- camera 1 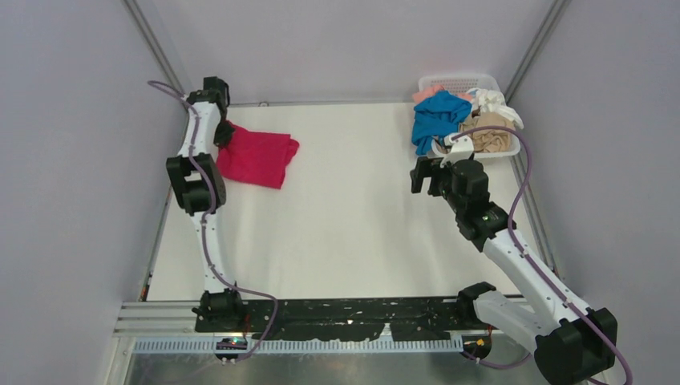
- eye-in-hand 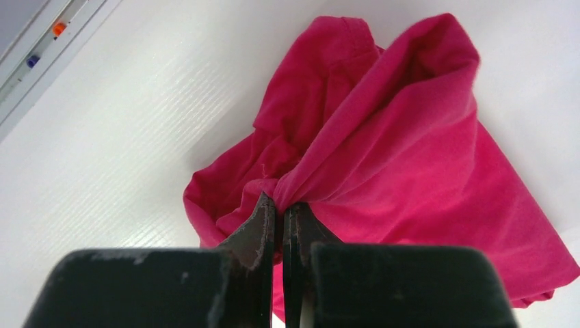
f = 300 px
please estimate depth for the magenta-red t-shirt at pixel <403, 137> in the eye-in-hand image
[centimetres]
roughly 13.4 cm
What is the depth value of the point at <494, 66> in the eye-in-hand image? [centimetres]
roughly 18.3 cm
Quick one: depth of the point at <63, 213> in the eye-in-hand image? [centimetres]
roughly 23.5 cm
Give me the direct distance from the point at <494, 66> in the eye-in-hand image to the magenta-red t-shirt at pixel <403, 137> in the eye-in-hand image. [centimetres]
roughly 10.3 cm
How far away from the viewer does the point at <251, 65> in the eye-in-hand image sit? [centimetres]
roughly 18.6 cm
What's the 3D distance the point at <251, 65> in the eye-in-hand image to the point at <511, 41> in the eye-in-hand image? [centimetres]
roughly 15.9 cm
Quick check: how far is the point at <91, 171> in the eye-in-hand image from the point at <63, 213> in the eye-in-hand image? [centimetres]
roughly 5.0 cm
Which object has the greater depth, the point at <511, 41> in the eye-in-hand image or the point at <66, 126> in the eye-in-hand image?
the point at <66, 126> in the eye-in-hand image
